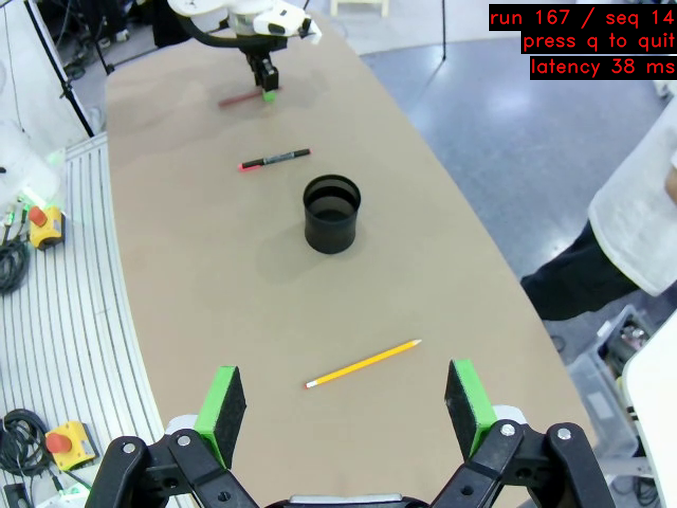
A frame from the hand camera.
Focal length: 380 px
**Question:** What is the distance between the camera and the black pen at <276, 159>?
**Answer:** About 67.3 centimeters.

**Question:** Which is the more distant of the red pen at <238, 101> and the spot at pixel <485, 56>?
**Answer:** The spot at pixel <485, 56>.

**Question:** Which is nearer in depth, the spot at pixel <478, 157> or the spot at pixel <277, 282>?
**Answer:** The spot at pixel <277, 282>.

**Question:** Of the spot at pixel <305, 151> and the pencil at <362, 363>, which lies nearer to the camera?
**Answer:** The pencil at <362, 363>.

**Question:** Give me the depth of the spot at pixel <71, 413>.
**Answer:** About 59.1 centimeters.

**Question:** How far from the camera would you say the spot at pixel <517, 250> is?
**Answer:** About 171.6 centimeters.

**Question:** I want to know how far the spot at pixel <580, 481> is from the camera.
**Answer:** About 6.8 centimeters.

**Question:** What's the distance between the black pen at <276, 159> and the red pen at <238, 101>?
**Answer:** About 19.7 centimeters.

